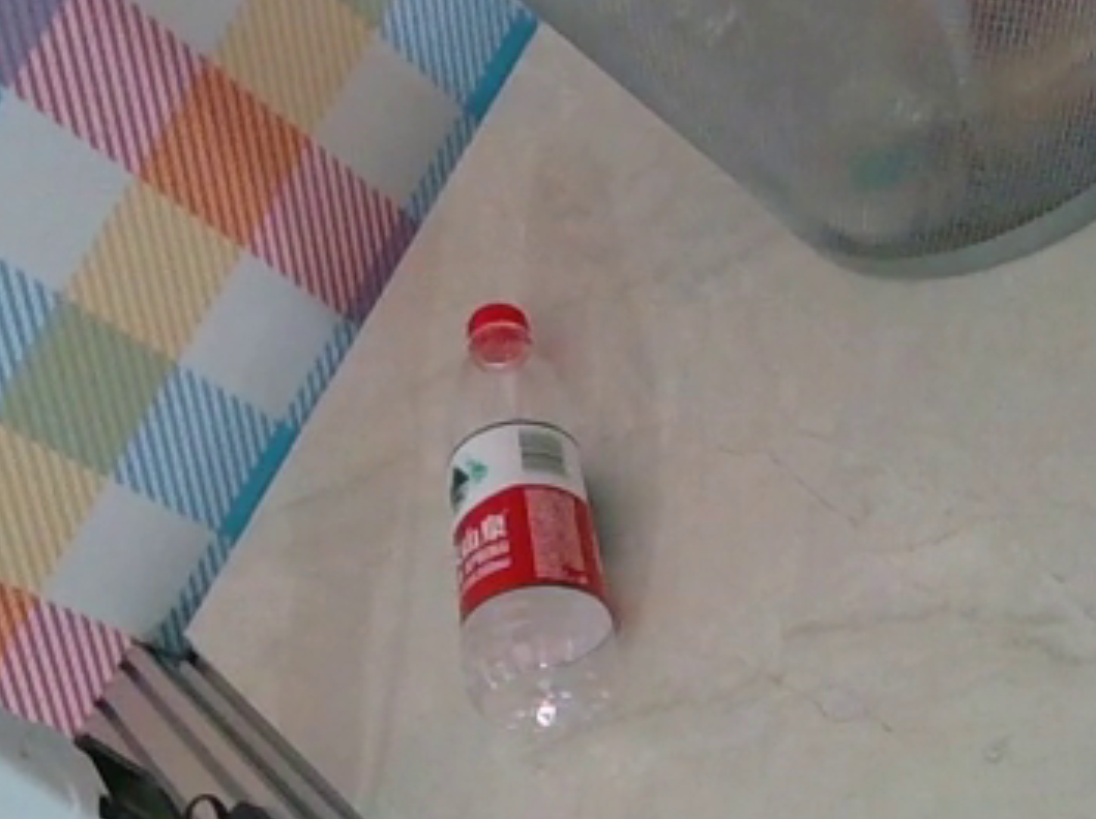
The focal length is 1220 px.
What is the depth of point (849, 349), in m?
0.51
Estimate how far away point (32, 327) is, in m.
0.74
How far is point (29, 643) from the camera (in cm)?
78.5
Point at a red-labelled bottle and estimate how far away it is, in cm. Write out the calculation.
Pixel: (529, 547)
Endpoints: (455, 522), (591, 510)
Size in pixels = sqrt((591 - 455)^2 + (522 - 510)^2) = 137 px
True size ≈ 5.9 cm
Distance from the camera = focal length * true size / size in pixels = 1220 * 5.9 / 137 = 52.5 cm
